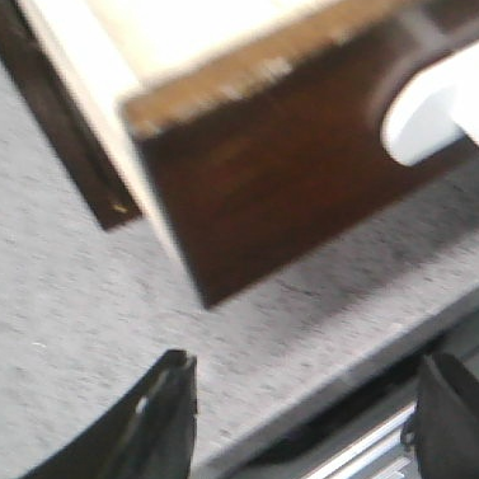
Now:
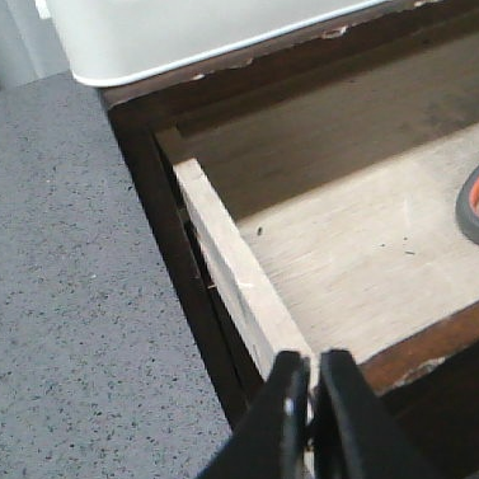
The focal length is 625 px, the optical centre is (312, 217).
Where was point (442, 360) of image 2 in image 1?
[289, 69]
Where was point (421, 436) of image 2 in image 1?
[268, 179]
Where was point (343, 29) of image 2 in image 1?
out of view
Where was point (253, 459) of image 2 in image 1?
on the gripper
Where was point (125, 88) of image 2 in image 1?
out of view
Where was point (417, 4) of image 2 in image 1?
out of view
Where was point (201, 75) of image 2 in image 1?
out of view
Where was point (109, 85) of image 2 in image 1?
out of view
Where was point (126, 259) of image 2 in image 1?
out of view
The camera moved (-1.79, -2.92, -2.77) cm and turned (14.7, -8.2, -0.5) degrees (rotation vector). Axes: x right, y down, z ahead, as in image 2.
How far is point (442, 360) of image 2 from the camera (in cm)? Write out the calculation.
Match in image 1: (289, 69)
Lens distortion: small
Without the rotation = (289, 69) rotated by (-14.7, 8.2, 0.5) degrees = (379, 232)
Disparity in y = 232 - 360 = -128 px
Pixels from centre = 232 - 217 = 15 px
Depth = (focal length * move down - pixels from centre * move ahead) / disparity = (625 * (-2.92) - 15 * (-2.77)) / (-128) = (-1825 - (-41.55)) / (-128) = -1783.45 / (-128) = 13.9 cm
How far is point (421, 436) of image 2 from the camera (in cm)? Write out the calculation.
Match in image 1: (268, 179)
Lens distortion: small
Without the rotation = (268, 179) rotated by (-14.7, 8.2, 0.5) degrees = (358, 341)
Disparity in y = 341 - 436 = -95 px
Pixels from centre = 341 - 217 = 124 px
Depth = (focal length * move down - pixels from centre * move ahead) / disparity = (625 * (-2.92) - 124 * (-2.77)) / (-95) = (-1825 - (-343.48)) / (-95) = -1481.52 / (-95) = 15.6 cm
